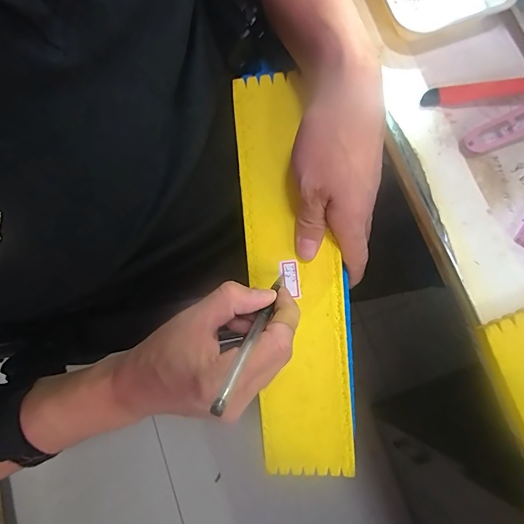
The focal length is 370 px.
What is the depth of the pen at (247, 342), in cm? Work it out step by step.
Edges: (282, 278), (213, 415)
Physical size parallel to the image plane ≈ 10.9 cm
Size in pixels = √((282 − 213)² + (415 − 278)²) = 153 px
Distance = focal length × physical size / size in pixels = 370 × 10.9 / 153 = 26.4 cm
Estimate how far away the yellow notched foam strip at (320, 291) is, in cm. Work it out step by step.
Edges: (280, 73), (315, 474)
Physical size parallel to the image plane ≈ 34.0 cm
Size in pixels = √((315 − 280)² + (474 − 73)²) = 403 px
Distance = focal length × physical size / size in pixels = 370 × 34.0 / 403 = 31.2 cm
